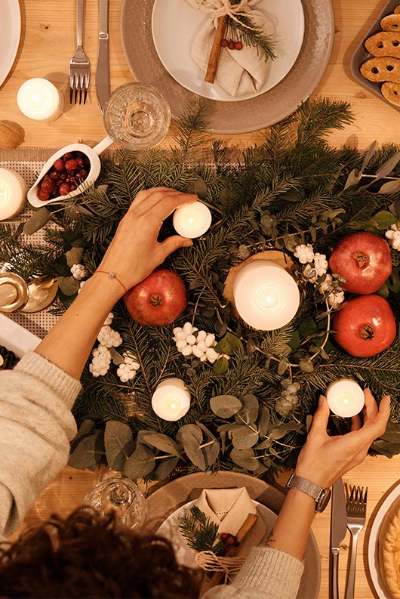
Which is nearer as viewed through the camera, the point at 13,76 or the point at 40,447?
the point at 40,447

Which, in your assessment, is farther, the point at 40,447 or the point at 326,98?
the point at 326,98

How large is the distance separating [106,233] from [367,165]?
47cm

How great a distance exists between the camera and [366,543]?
3.12ft

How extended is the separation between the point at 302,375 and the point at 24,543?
50cm

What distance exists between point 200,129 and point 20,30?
403 millimetres

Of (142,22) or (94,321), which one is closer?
(94,321)

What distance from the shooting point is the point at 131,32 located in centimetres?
92

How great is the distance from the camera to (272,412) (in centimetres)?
83

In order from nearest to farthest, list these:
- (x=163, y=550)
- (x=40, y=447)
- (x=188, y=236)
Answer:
(x=163, y=550), (x=40, y=447), (x=188, y=236)

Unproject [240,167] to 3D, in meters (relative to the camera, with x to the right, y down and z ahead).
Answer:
(0.07, -0.24, 0.91)

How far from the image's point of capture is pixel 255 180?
833mm

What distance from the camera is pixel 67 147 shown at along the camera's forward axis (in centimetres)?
87

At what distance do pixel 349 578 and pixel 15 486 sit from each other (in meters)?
0.66

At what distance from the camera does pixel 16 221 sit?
36.1 inches

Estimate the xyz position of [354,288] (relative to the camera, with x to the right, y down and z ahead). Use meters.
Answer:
(0.25, -0.02, 0.80)

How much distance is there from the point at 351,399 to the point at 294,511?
0.67ft

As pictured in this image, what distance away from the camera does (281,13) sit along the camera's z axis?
0.89 m

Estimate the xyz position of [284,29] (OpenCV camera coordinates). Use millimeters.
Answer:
(154, -487, 895)

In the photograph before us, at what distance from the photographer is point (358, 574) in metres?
0.95

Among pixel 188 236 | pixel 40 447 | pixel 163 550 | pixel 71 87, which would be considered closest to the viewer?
pixel 163 550

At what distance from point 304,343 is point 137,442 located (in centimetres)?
33

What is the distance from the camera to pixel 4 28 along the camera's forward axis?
0.93 meters
